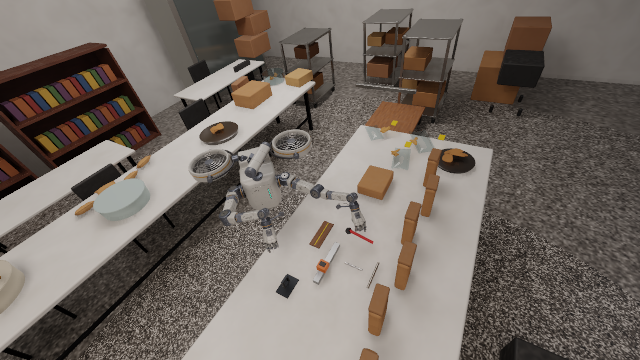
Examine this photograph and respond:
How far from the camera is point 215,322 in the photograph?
1.53 m

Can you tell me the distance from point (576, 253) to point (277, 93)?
3.62m

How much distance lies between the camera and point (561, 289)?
2130mm

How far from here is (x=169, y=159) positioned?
9.173ft

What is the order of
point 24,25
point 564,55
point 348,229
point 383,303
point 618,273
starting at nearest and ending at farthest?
point 383,303
point 348,229
point 618,273
point 24,25
point 564,55

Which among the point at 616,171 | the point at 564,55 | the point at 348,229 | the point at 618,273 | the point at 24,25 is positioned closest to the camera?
the point at 348,229

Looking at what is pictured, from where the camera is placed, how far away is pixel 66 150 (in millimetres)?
3622

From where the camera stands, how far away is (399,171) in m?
2.26

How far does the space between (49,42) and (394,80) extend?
5.35 m

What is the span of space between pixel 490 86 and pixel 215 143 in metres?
4.09

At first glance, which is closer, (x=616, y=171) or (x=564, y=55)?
(x=616, y=171)

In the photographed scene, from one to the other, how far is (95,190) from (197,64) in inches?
119.72

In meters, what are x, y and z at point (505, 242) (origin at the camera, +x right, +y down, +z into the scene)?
(1.721, 0.580, 2.479)

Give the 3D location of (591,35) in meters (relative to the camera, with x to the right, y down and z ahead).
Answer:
(4.111, -2.188, 4.046)

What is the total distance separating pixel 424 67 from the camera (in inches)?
144.25

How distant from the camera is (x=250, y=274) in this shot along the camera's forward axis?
1721mm

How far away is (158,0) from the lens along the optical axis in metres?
4.30

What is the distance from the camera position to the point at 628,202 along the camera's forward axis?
2.64 metres

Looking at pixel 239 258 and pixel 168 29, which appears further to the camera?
pixel 168 29

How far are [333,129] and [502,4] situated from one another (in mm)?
3405

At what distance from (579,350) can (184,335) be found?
2925 millimetres

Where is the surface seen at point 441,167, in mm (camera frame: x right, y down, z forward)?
(1002, -103, 2204)

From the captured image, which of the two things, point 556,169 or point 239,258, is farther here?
point 556,169
